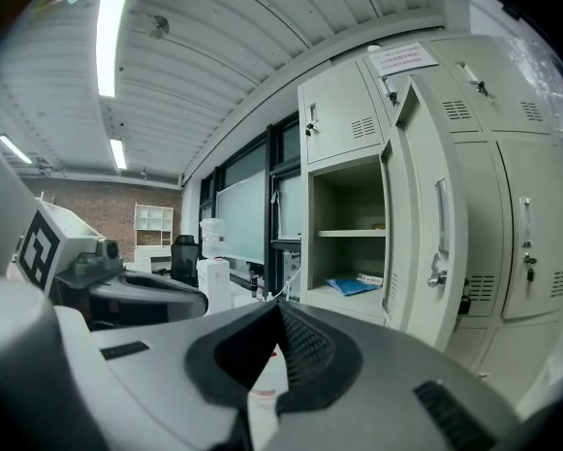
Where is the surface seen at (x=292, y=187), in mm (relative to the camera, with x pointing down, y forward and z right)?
(-411, 1567, 116)

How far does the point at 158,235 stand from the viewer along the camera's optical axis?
3434 mm

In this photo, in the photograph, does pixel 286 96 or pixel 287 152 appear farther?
pixel 287 152

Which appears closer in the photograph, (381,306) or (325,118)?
(381,306)

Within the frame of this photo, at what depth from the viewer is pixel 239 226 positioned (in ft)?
7.32

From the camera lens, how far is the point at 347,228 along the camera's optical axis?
0.79 metres

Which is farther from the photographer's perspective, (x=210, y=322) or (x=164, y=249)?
(x=164, y=249)

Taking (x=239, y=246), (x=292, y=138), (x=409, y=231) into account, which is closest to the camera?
(x=409, y=231)

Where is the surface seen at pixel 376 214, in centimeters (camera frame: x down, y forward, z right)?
(-5.8, 68.8, 49.3)

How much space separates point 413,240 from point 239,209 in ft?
7.41

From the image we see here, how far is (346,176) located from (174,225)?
4618 millimetres

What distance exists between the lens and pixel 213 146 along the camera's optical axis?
227.9 cm

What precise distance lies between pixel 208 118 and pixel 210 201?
1.64 meters

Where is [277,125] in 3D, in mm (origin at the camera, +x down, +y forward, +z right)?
(-1357, 1783, -49)

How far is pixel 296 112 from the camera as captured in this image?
1565 mm

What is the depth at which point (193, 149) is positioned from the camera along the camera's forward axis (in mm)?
2690

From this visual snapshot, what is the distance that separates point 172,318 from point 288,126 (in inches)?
86.36

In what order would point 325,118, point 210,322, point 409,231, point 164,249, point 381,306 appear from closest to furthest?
point 210,322
point 409,231
point 381,306
point 325,118
point 164,249

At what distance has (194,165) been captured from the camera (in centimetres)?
304.1

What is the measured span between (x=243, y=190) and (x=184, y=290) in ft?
7.34

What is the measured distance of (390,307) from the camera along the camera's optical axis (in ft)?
0.95

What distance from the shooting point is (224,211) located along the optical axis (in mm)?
2652

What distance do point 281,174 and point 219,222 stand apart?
898mm
